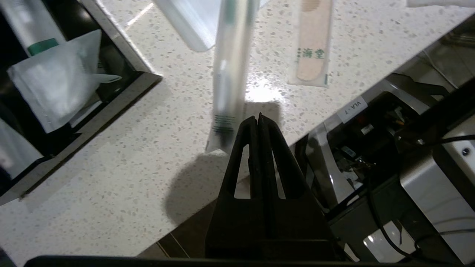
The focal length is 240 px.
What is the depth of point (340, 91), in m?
0.24
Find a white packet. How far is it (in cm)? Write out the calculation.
Pixel: (56, 80)
Endpoints: (52, 47), (80, 109)
Apparent span = √((80 - 52)² + (109 - 47)²) = 68 px
Physical span ≈ 6.1 cm
Distance = focal length · physical span / apparent span = 240 · 6.1 / 68 = 21.5 cm
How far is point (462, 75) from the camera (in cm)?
102.0
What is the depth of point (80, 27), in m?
0.26
